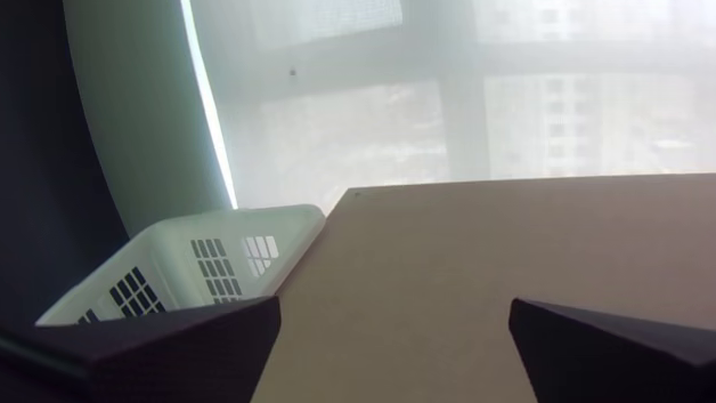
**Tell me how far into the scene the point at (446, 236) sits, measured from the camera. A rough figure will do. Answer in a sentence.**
That's 0.45 m.

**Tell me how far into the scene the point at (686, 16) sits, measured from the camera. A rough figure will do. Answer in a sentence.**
That's 0.46 m.

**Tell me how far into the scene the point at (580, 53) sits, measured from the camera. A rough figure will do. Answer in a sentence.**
That's 0.57 m.

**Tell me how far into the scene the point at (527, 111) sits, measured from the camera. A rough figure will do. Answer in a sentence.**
That's 0.65 m.

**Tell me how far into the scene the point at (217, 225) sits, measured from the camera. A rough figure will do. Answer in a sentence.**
That's 0.63 m.

